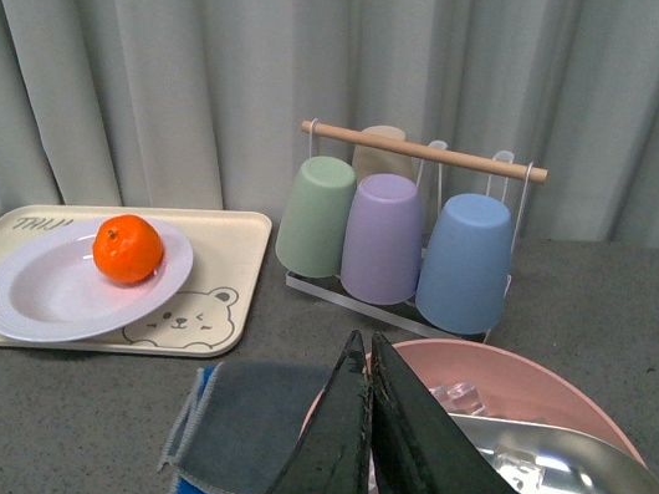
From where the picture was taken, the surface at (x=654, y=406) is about 446 millimeters away.
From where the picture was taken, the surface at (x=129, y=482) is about 372 millimeters away.
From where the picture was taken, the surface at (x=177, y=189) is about 673 millimeters away.
